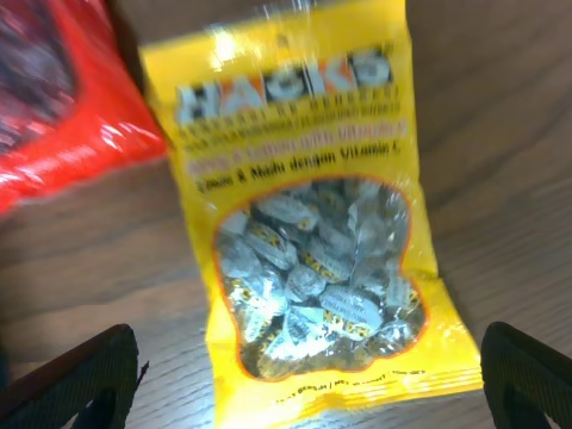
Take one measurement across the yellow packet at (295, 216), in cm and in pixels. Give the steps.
Actual size ≈ 10.0 cm
Edge pixels: (191, 238), (421, 191)
Apparent size = √((421 - 191)² + (238 - 191)²) = 235 px
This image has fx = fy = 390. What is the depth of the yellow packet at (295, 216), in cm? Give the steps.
Depth = focal length × actual size / apparent size = 390 × 10.0 / 235 = 16.6 cm
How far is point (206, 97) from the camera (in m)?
0.157
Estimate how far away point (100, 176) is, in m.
0.177
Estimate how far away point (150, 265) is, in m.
0.176
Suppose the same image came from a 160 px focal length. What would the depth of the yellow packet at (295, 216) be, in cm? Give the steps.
Depth = focal length × actual size / apparent size = 160 × 10.0 / 235 = 6.8 cm
